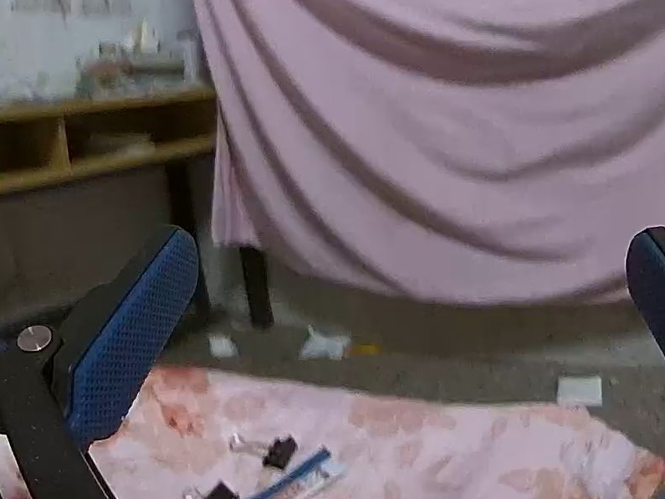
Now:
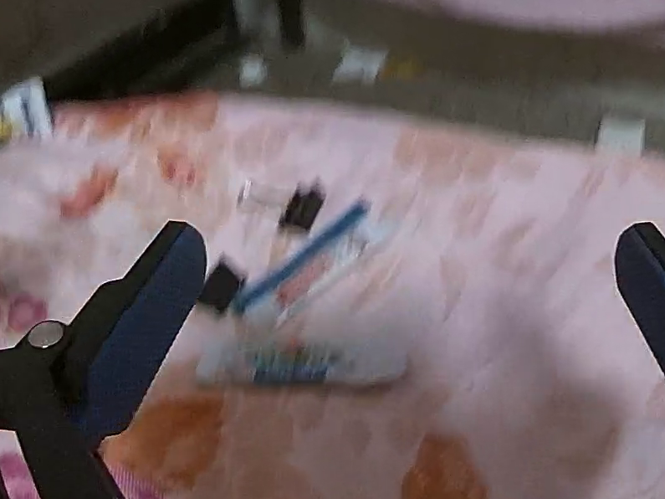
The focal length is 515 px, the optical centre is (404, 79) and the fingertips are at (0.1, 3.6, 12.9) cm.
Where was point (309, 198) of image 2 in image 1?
[284, 446]
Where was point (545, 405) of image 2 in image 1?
out of view
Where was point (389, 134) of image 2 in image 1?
[343, 404]
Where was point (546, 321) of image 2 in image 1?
out of view
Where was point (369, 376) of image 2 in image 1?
out of view
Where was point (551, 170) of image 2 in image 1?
[467, 421]
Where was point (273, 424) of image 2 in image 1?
out of view
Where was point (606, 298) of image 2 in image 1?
out of view
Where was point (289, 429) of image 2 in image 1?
out of view
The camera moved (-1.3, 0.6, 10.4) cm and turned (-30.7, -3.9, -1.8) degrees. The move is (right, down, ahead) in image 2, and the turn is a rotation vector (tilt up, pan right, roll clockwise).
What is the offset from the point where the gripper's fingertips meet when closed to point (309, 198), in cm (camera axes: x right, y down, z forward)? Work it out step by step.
Match in image 1: (284, 446)
Lens distortion: too large to triangulate
Estimated depth ≈ 25.0 cm
Right of the camera ≈ -4.8 cm
Down from the camera ≈ 5.9 cm
Offset = (right, down, depth) - fingertips = (-4.8, 5.9, 25.0) - (0.1, 3.6, 12.9) = (-4.9, 2.3, 12.1) cm
Would the fingertips close on that exact spot? no
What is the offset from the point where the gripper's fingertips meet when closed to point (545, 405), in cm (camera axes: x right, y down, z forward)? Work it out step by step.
Match in image 1: out of view, so can't triangulate
Estimated depth ≈ 14.2 cm
Right of the camera ≈ 4.7 cm
Down from the camera ≈ 10.9 cm
Offset = (right, down, depth) - fingertips = (4.7, 10.9, 14.2) - (0.1, 3.6, 12.9) = (4.6, 7.3, 1.3) cm
Would the fingertips close on that exact spot? no
